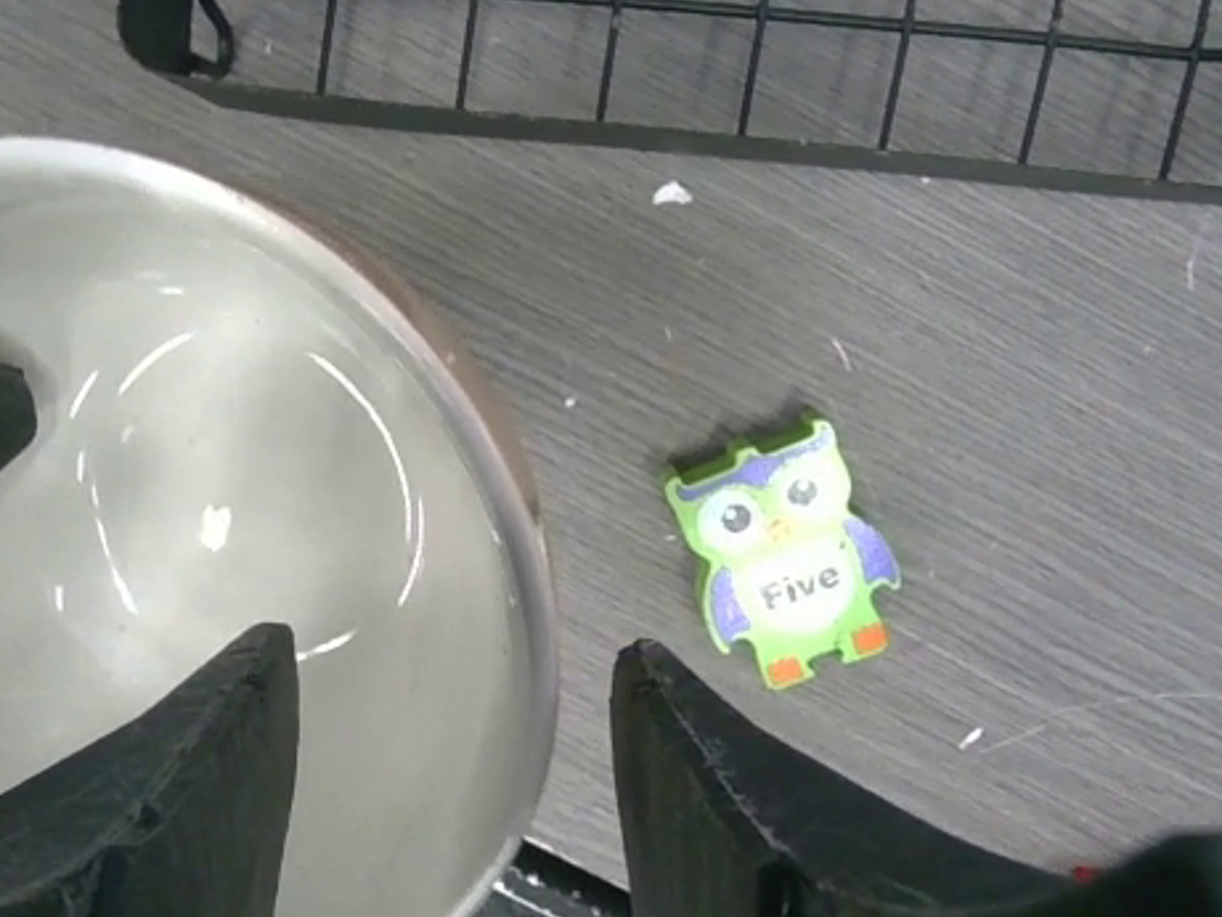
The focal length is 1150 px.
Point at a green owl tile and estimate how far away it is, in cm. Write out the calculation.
Pixel: (780, 549)
Endpoints: (735, 438), (827, 656)
Size in the image = sqrt((827 - 735)^2 + (656 - 438)^2) = 237 px
Physical size ≈ 6.7 cm
Distance = focal length * physical size / size in the image = 1150 * 6.7 / 237 = 32.5 cm
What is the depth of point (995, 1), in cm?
29.6
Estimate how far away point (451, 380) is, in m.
0.119
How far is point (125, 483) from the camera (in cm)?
18.6
